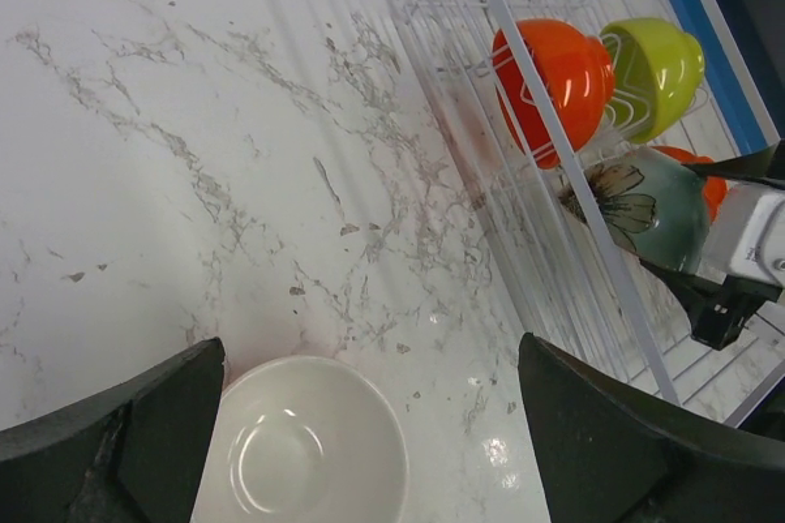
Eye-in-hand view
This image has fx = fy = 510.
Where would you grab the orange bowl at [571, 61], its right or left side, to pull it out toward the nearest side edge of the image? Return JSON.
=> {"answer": "right"}
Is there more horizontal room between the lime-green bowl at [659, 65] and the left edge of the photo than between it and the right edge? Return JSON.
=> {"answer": "yes"}
